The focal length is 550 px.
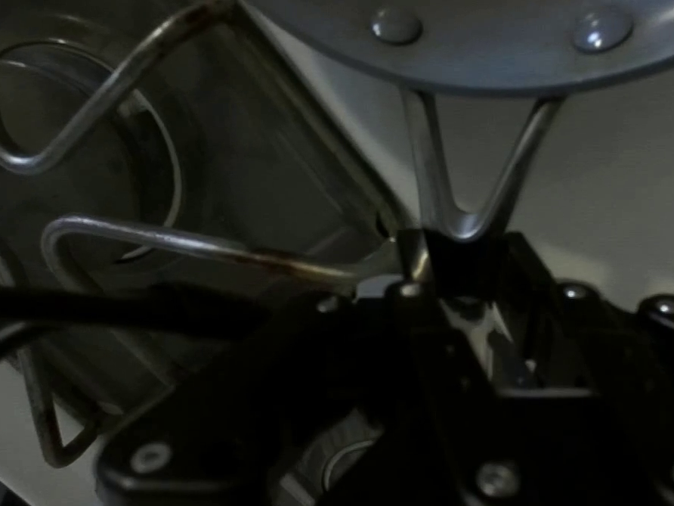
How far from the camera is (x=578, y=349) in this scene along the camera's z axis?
99 millimetres

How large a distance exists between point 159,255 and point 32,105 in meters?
0.076

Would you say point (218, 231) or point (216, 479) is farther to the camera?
point (218, 231)

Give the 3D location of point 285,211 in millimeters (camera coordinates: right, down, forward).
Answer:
(-22, -18, 236)

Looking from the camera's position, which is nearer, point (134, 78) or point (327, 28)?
point (327, 28)

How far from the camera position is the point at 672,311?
0.117 m

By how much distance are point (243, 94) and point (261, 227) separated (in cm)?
5.7

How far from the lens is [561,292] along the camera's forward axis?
0.404 feet

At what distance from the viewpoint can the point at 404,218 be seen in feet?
0.689

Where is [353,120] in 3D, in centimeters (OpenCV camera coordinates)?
(0.6, -4.7, 19.7)

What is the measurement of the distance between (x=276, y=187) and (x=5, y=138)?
9.5cm

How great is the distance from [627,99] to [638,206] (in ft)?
0.122

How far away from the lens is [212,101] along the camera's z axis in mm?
219

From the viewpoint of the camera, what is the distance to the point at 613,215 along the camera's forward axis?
18.8 cm

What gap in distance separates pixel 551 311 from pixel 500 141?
0.086m

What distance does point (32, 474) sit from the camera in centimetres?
32.6

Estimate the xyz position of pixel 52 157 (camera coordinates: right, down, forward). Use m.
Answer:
(-0.095, -0.032, 0.193)

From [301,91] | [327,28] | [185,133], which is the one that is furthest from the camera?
[185,133]

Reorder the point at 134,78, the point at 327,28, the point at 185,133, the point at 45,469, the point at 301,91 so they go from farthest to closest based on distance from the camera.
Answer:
1. the point at 45,469
2. the point at 185,133
3. the point at 301,91
4. the point at 134,78
5. the point at 327,28

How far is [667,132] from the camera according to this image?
0.173 metres

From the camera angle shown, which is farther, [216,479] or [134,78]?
[134,78]

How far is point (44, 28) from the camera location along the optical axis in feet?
0.719

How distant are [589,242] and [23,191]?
0.224m
